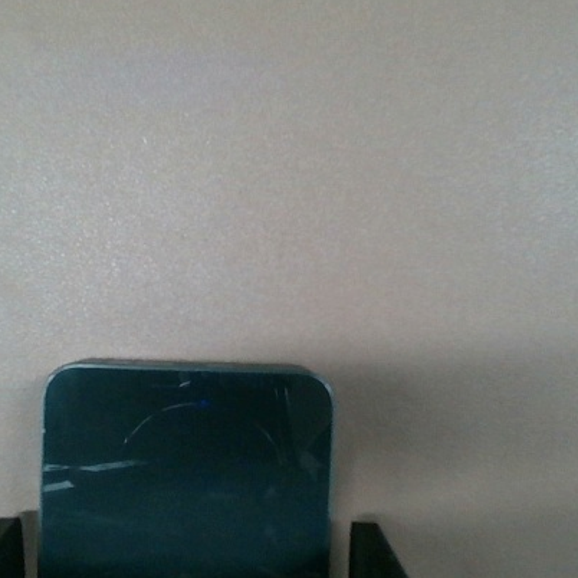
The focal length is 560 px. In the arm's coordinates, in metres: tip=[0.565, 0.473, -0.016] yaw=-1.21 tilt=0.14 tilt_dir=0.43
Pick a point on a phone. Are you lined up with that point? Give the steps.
Phone: at (184, 511)
Going straight down, the gripper lands at: (191, 535)
Error right in the image ≈ 0.000 m
Error up in the image ≈ 0.014 m
Image right, in the arm's axes = (cos(yaw), sin(yaw)) = (cos(-1.21), sin(-1.21)) = (0.353, -0.936)
Image up, in the arm's axes = (-sin(yaw), cos(yaw)) = (0.936, 0.353)
Move = error right · image right + error up · image up = 0.000 · (0.353, -0.936) + 0.014 · (0.936, 0.353) = (0.013, 0.005) m
Goal = tip + move = (0.565, 0.473) + (0.013, 0.005) = (0.578, 0.478) m
Distance to move = √(0.013² + 0.005²) = 0.014 m
Lined up (within 0.02 m)? 0.014 < 0.02, so yes
